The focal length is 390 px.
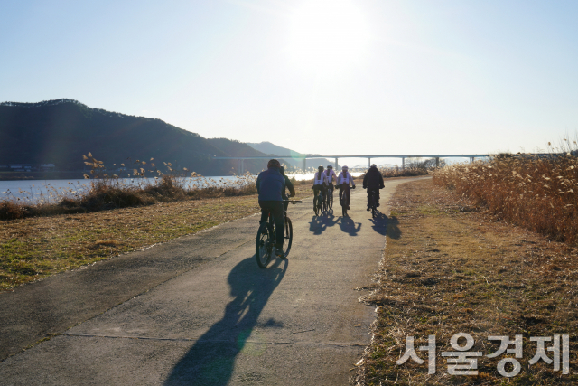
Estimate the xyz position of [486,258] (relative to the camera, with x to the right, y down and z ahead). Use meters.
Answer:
(3.52, 1.18, 7.01)

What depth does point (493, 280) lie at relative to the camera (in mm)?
5672

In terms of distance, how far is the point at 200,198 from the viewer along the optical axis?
75.9 feet

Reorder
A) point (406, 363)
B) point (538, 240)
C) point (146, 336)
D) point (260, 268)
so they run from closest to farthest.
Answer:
point (406, 363) < point (146, 336) < point (260, 268) < point (538, 240)

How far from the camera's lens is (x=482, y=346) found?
357cm

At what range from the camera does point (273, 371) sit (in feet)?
10.6

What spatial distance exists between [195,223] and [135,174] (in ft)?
31.8

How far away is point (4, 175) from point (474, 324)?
3748 inches

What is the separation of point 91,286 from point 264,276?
2.63 m

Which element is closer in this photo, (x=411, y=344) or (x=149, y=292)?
(x=411, y=344)

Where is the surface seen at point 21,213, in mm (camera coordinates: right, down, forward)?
(-9553, 741, 14008)

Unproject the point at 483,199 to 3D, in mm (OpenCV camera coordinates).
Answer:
(7551, 245, 15234)

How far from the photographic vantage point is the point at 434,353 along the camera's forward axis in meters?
3.48

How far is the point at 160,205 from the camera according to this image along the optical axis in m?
17.9

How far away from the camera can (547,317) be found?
415cm

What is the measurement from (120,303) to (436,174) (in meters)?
30.7

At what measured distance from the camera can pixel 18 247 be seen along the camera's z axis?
8594mm

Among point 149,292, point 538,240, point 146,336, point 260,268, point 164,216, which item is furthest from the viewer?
point 164,216

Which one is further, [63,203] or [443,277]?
[63,203]

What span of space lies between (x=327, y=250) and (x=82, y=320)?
5082 mm

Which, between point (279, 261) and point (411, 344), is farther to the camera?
point (279, 261)

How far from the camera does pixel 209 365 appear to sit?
131 inches

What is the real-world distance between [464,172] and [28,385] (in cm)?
2211
